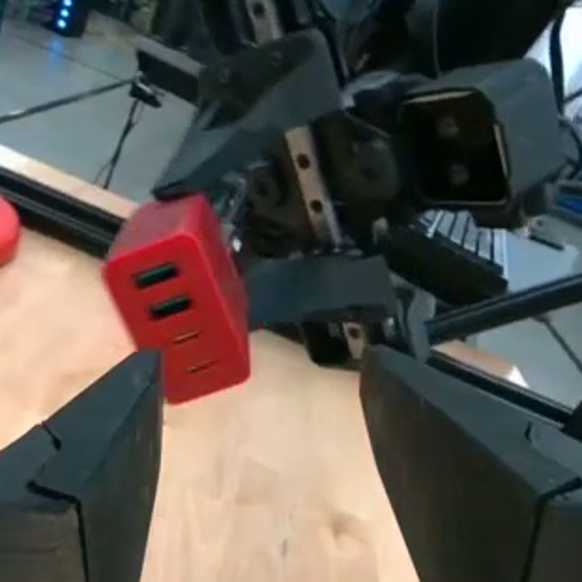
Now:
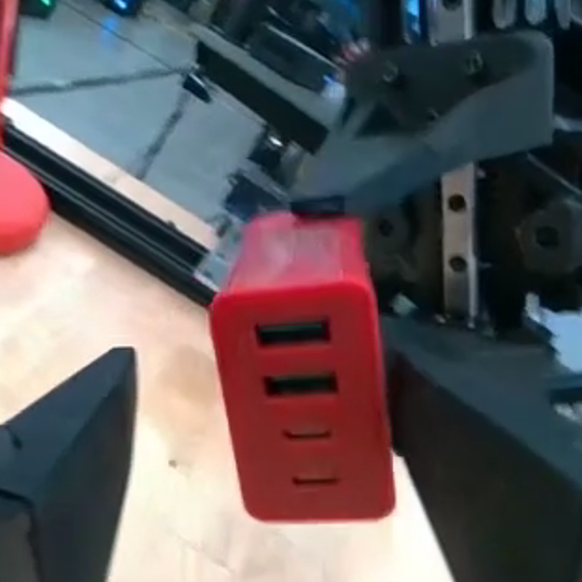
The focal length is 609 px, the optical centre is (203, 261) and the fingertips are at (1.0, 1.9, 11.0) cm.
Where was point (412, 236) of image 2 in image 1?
[284, 192]
